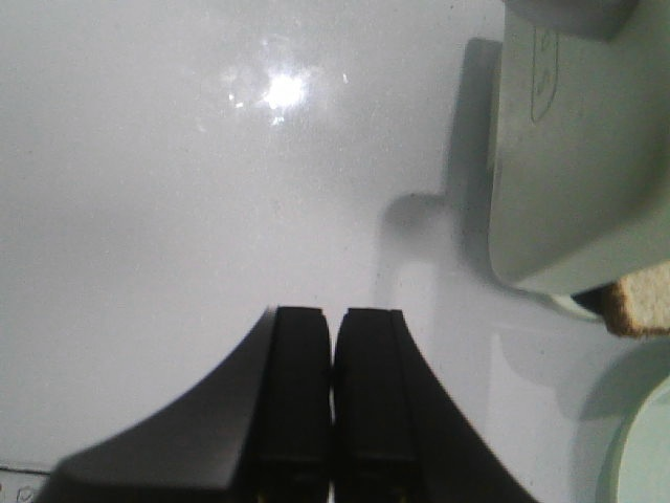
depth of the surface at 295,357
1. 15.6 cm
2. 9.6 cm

2. 9.6 cm

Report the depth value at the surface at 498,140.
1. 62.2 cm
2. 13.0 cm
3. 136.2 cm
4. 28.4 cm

4. 28.4 cm

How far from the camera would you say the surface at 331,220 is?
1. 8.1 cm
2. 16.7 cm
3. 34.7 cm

3. 34.7 cm

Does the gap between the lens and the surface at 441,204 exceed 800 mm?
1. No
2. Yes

1. No

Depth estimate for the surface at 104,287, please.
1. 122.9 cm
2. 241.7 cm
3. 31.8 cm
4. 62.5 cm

3. 31.8 cm

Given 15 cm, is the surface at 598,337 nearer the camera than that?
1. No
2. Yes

1. No

